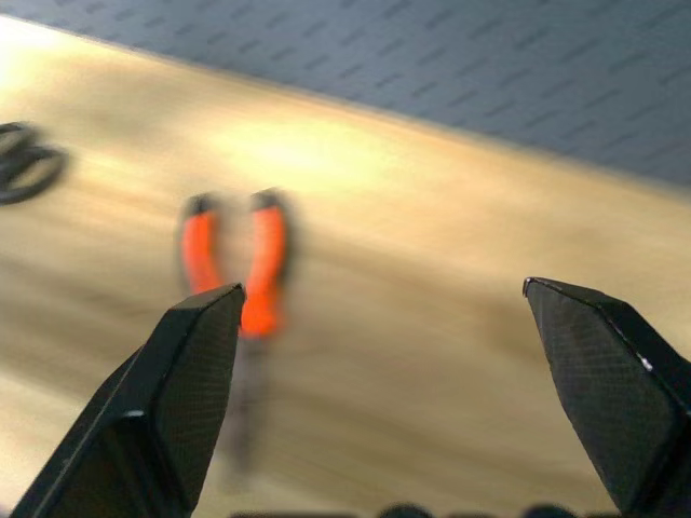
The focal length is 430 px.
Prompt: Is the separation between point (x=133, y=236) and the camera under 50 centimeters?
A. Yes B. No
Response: A.

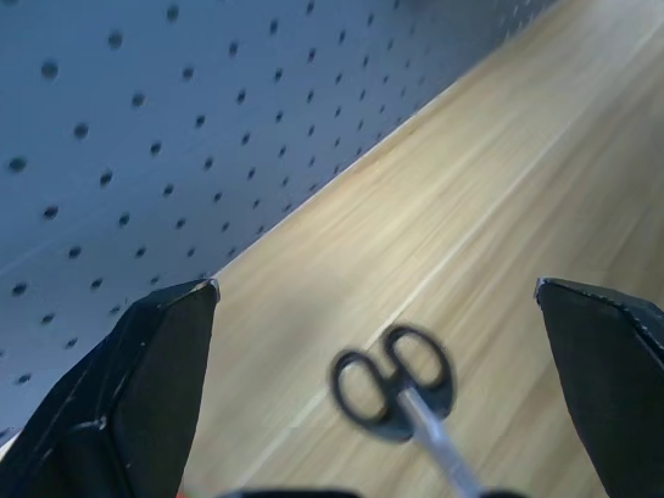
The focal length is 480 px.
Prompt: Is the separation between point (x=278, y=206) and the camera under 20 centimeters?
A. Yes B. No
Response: B.

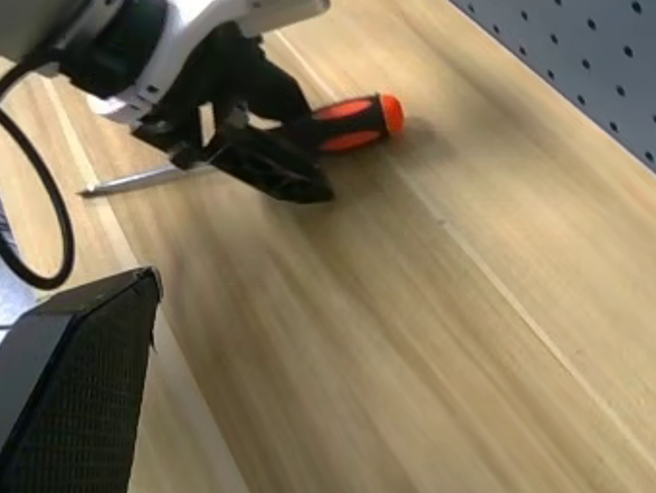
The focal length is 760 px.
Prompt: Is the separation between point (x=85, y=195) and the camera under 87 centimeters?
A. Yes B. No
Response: A.

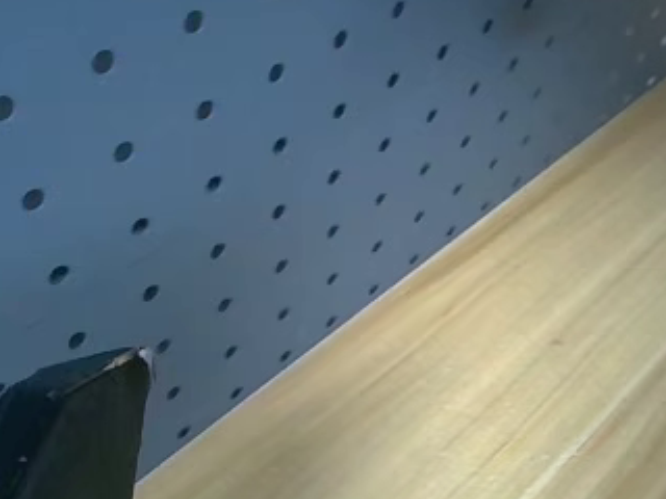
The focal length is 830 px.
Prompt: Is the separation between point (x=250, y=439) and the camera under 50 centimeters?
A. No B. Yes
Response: B.

